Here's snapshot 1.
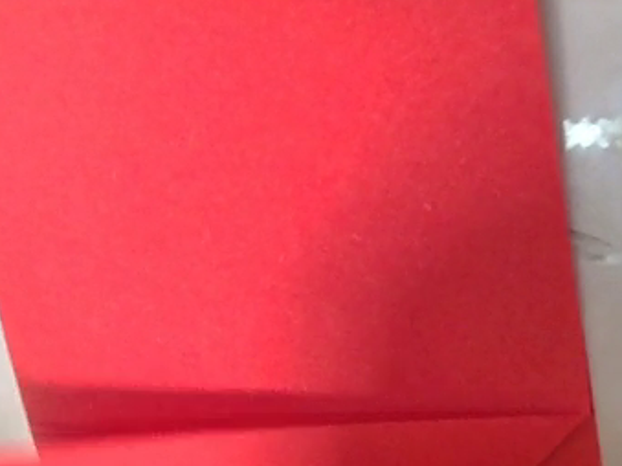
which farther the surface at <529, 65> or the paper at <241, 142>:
the paper at <241, 142>
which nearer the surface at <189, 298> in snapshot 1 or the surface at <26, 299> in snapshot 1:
the surface at <189, 298> in snapshot 1
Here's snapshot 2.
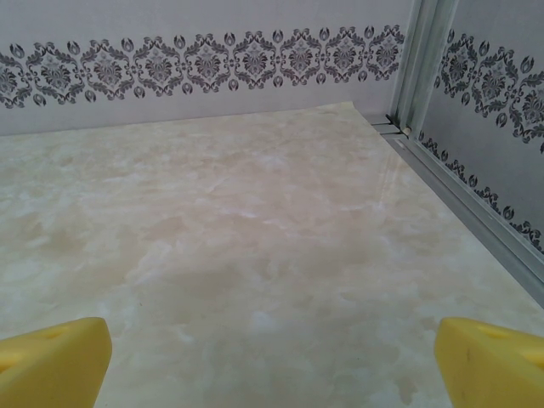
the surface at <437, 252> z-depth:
25.8 cm
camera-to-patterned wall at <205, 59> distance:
42.4 cm
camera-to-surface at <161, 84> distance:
43.1 cm
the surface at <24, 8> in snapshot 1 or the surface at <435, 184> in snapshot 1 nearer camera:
the surface at <435, 184> in snapshot 1
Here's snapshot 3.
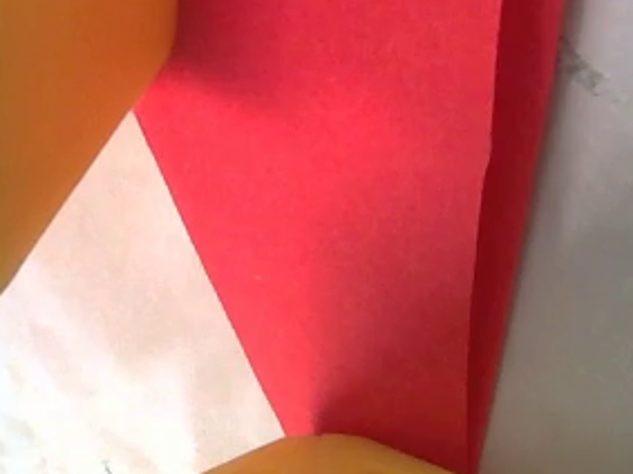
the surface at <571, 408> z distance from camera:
7.6 cm
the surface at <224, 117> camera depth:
9.0 cm
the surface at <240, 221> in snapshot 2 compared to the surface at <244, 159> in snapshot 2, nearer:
the surface at <240, 221> in snapshot 2
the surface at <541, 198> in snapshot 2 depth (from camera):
33.4 cm
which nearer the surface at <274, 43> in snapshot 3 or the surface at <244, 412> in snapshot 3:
the surface at <274, 43> in snapshot 3
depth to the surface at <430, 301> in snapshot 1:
8.0 cm
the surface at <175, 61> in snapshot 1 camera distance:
9.6 cm
